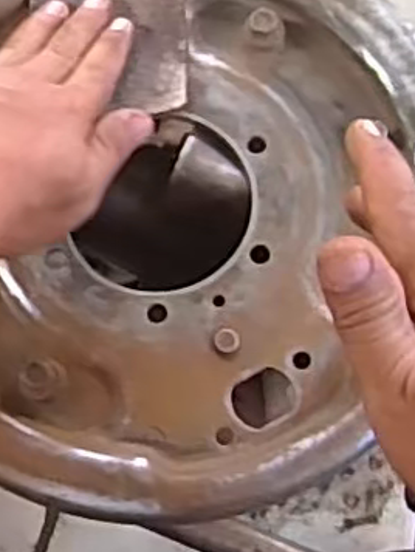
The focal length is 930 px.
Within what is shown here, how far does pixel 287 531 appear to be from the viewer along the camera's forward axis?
772 millimetres

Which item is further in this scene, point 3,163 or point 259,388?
point 259,388

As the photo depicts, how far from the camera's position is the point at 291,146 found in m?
0.469

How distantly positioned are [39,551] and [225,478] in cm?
39.2

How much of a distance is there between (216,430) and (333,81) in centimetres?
18.6

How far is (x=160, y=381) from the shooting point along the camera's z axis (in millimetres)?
435

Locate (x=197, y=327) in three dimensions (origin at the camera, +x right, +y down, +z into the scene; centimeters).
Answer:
(-0.5, 2.4, 44.2)

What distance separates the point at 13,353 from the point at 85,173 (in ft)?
0.304

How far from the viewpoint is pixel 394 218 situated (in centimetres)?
32.9

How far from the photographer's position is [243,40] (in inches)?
19.03

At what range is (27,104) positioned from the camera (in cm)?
41.1

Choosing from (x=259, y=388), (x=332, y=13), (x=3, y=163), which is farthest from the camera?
(x=332, y=13)

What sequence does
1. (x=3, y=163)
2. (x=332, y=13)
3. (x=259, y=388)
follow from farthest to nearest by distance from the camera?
(x=332, y=13) > (x=259, y=388) > (x=3, y=163)

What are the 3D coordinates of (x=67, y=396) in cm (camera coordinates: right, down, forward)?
(-6.6, 5.7, 43.6)

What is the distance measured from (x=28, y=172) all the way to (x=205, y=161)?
0.340ft

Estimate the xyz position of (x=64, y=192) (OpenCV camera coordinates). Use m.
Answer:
(-0.064, -0.037, 0.413)

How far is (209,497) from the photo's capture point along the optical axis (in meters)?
0.406

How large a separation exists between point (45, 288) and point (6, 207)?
71 mm

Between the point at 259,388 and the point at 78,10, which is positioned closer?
the point at 259,388

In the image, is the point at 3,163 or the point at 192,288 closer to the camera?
the point at 3,163

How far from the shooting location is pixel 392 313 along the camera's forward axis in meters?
0.302

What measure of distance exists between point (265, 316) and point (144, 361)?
0.061 meters

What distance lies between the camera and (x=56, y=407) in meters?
0.435
